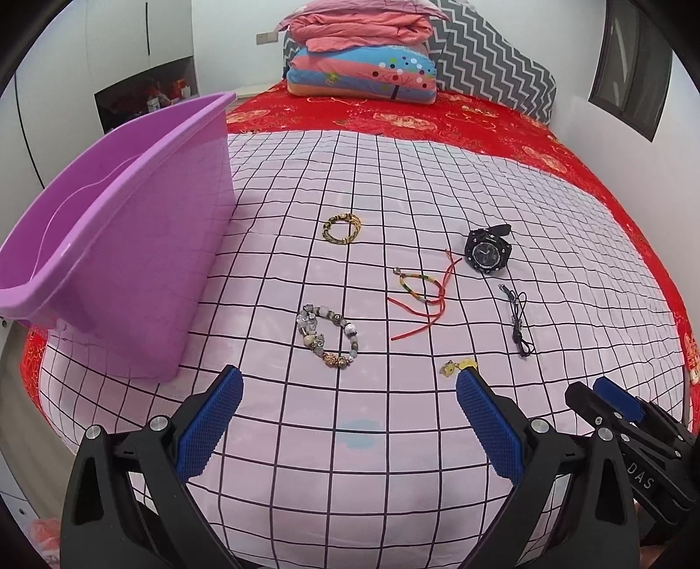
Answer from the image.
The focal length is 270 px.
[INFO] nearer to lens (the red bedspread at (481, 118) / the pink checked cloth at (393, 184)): The pink checked cloth
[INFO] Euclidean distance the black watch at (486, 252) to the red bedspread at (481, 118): 106.8 cm
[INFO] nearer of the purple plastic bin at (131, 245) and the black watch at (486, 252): The purple plastic bin
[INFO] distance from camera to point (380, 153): 53.3 cm
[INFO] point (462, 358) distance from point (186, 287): 29.5 cm
